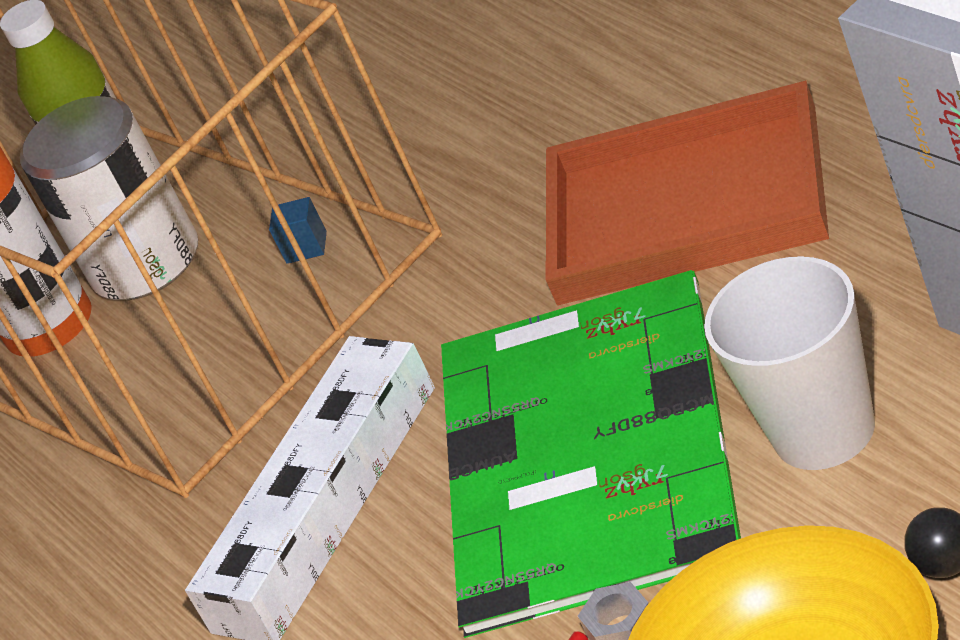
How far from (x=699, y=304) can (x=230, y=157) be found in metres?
0.39

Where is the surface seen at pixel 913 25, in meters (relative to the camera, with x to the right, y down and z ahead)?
(0.206, -0.140, 1.387)

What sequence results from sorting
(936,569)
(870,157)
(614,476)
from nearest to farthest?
(936,569)
(614,476)
(870,157)

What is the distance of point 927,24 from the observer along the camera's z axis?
1384 millimetres

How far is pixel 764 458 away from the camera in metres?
1.52

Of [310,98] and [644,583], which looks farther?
[310,98]

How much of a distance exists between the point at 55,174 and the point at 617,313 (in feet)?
1.17

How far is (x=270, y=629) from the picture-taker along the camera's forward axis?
1534mm

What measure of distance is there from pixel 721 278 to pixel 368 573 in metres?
0.26

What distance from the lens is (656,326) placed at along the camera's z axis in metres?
1.61

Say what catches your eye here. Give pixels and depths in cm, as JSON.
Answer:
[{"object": "box", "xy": [310, 490], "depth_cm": 156.3}, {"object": "book", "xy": [584, 453], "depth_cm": 155.4}]

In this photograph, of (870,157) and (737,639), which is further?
(870,157)

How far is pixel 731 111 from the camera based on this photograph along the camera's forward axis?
1.71 meters

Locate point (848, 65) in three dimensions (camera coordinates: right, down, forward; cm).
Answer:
(21.9, -15.1, 173.3)

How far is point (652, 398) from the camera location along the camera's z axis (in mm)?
1567

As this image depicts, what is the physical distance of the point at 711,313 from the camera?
147.8 centimetres

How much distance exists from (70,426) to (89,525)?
0.07 metres

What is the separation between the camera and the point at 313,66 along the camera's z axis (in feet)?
5.58
